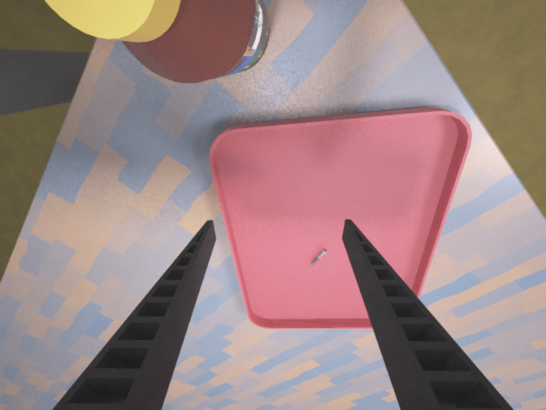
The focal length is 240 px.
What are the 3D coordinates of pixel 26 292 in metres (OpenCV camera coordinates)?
(-0.376, 0.133, 0.360)

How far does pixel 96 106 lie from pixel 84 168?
71mm

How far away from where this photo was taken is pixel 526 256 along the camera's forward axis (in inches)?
10.63

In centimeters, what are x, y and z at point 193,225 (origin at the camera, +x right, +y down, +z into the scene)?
(-9.2, 2.3, 27.4)

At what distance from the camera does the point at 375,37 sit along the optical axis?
0.568 ft

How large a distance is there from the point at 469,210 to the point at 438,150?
0.084 meters

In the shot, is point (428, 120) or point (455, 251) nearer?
point (428, 120)

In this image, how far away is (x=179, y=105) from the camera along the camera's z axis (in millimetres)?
206

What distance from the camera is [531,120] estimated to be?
2.705 feet

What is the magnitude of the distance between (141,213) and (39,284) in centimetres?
23.4

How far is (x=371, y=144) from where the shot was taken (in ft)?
0.692

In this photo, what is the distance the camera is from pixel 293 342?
1.281ft

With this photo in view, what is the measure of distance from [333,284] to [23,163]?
1.394 m

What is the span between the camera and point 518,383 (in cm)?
41.8

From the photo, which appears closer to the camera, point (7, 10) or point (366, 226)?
point (366, 226)

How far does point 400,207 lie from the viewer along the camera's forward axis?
0.795ft

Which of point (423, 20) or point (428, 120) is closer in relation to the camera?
point (428, 120)
